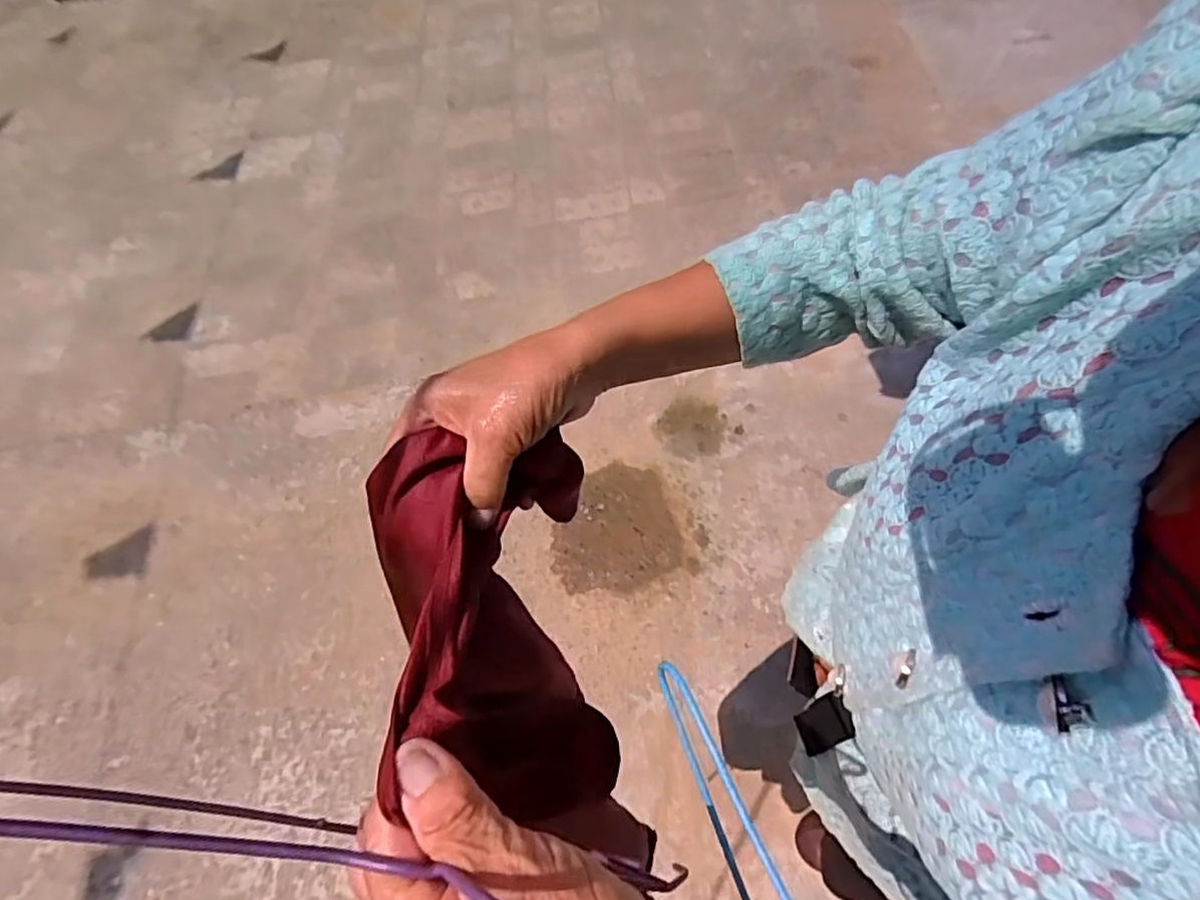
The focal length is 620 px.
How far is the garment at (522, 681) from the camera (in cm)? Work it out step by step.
Edge pixels: (557, 430), (569, 842)
True size ≈ 19.2 cm
Size in pixels = √((569 − 557)² + (842 − 430)²) = 412 px
Depth = focal length × true size ÷ size in pixels = 620 × 19.2 ÷ 412 = 28.9 cm
